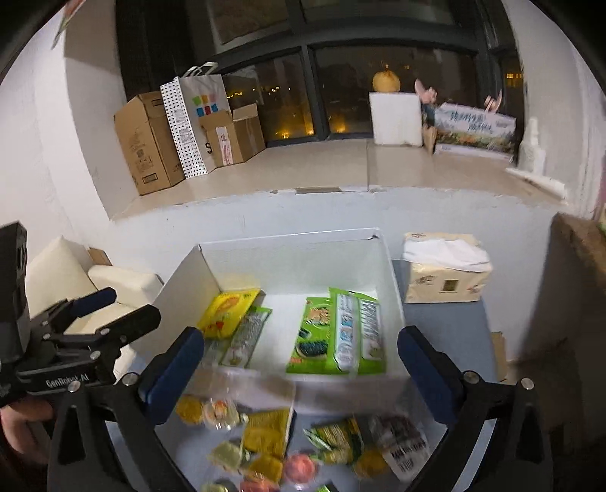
Q1. Estimate depth: the point at (282, 105).
A1. Approx. 81.1 cm

Q2. distance from camera to the point at (206, 210)?
A2. Approx. 52.7 cm

Q3. Find the distance between the point at (385, 162) and the camera.
A3. Approx. 51.4 cm

Q4. How far do you reckon the point at (385, 162) is from the point at (206, 210)?
A4. Approx. 45.6 cm

Q5. Which is nearer to us in this shot, the point at (288, 119) or the point at (343, 302)?
A5. The point at (343, 302)

